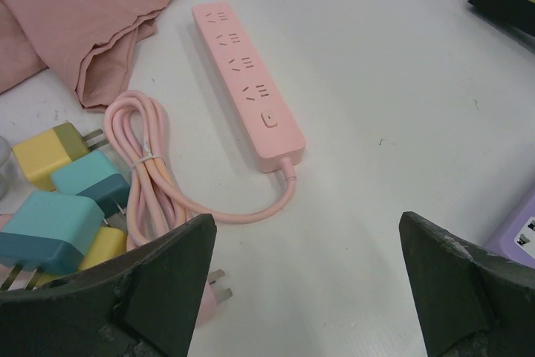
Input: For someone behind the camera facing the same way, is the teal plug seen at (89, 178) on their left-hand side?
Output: yes
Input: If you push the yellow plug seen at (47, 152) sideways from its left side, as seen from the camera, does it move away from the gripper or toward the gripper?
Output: toward the gripper
